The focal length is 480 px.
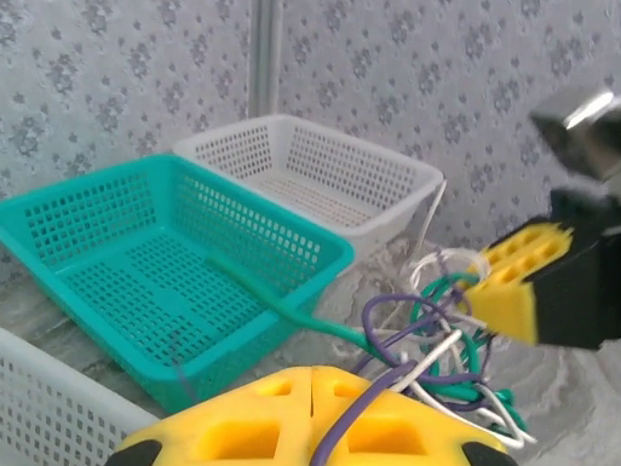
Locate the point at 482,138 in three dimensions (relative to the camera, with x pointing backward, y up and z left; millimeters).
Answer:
(-705, 141, -256)

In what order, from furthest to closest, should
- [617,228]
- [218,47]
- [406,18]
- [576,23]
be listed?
[218,47]
[406,18]
[576,23]
[617,228]

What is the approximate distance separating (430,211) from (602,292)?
0.547 m

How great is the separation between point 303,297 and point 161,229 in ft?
1.076

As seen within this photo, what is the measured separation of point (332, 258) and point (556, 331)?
30.8 centimetres

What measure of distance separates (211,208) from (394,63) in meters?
0.364

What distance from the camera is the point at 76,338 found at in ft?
1.673

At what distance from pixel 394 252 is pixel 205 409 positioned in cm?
64.9

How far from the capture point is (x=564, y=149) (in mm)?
233

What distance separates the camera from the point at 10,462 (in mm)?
383

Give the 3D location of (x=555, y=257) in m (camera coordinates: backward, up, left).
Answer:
(-0.233, -0.012, -0.119)

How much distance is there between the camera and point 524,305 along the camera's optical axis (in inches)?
9.11

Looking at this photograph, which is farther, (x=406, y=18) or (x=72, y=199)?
(x=406, y=18)

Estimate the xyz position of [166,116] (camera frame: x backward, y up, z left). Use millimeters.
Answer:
(-725, 180, 223)

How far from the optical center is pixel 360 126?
81.2cm

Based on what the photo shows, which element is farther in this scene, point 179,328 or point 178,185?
point 178,185

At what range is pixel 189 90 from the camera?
0.743 m

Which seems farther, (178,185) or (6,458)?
(178,185)

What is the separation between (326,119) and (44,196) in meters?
0.477

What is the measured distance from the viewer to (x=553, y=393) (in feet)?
1.666

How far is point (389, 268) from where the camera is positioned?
67.3 centimetres

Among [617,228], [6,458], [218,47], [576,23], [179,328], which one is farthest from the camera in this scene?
[218,47]

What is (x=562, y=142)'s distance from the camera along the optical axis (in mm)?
231
